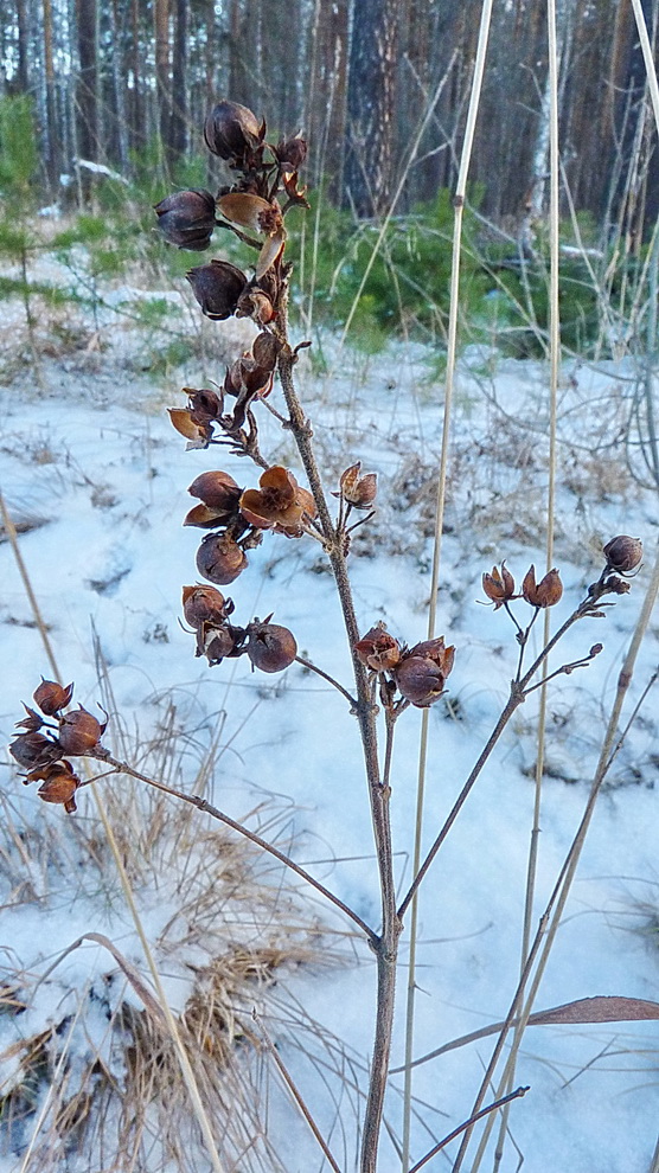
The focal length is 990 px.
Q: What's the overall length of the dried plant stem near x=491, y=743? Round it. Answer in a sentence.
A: In the real world, the longest dimension of the dried plant stem near x=491, y=743 is about 5 cm.
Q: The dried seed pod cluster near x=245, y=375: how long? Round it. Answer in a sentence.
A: The longest side of the dried seed pod cluster near x=245, y=375 is approximately 6 cm.
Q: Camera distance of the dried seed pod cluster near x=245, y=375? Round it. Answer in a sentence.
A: As far as I can tell, the dried seed pod cluster near x=245, y=375 is 10 cm from the camera.
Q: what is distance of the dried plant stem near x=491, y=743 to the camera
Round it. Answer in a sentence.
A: The dried plant stem near x=491, y=743 lies at roughly 12 cm from the camera.
